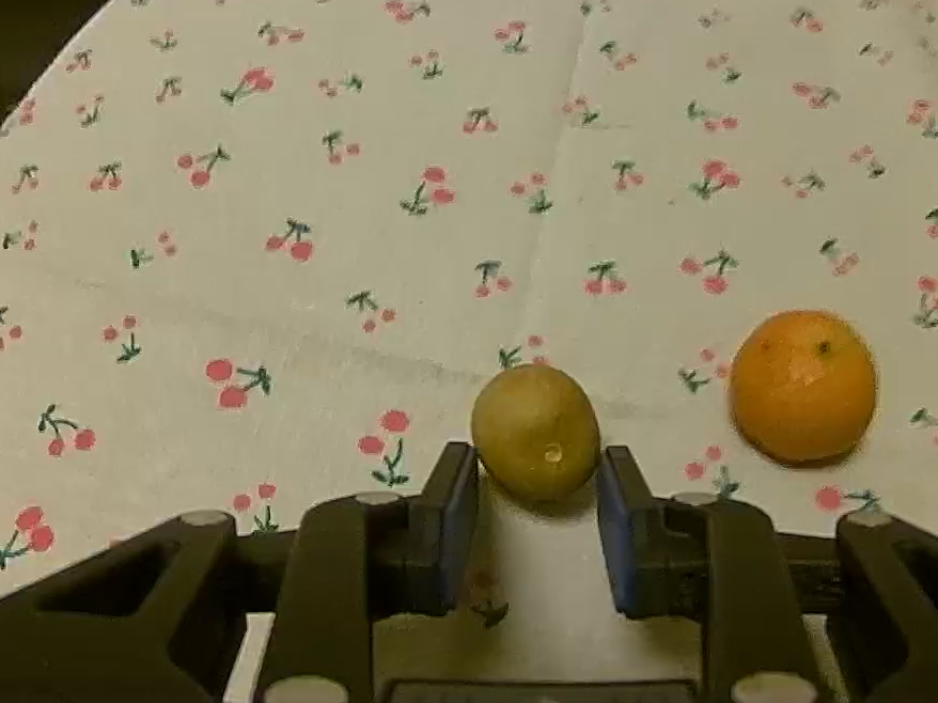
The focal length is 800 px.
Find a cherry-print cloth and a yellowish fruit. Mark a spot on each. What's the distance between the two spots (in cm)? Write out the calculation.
Cherry-print cloth: pixel (427, 114), depth ≈ 24.3 cm
Yellowish fruit: pixel (534, 418), depth ≈ 15.0 cm
Gap across the image ≈ 8.4 cm
Depth gap = 24.3 − 15.0 = 9.3 cm
Straight-line distance = √(gap across the image² + depth gap²) = √(8.4² + 9.3²) = 12.5 cm
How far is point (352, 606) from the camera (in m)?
0.08
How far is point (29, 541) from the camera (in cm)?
15.0
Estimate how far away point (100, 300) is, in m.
0.19
